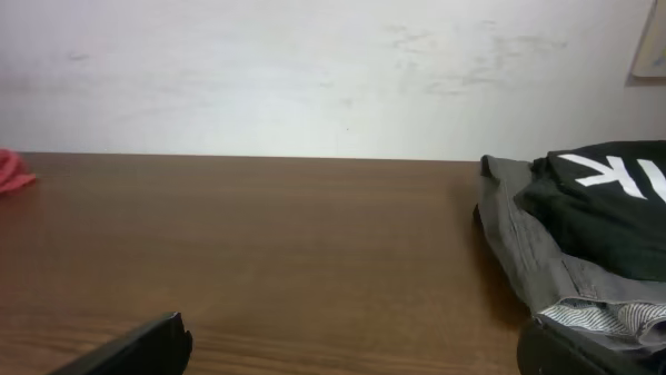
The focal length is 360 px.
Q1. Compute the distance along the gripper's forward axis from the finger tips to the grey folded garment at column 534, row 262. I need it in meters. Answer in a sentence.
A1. To be level with the grey folded garment at column 534, row 262, the gripper must still advance 0.176 m.

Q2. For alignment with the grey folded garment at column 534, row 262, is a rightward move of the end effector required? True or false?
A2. true

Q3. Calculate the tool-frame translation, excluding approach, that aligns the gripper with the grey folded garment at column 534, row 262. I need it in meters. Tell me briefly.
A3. Go 0.148 m right and 0.098 m down.

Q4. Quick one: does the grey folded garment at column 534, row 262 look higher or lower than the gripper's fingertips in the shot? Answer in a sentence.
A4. The grey folded garment at column 534, row 262 is higher in the shot.

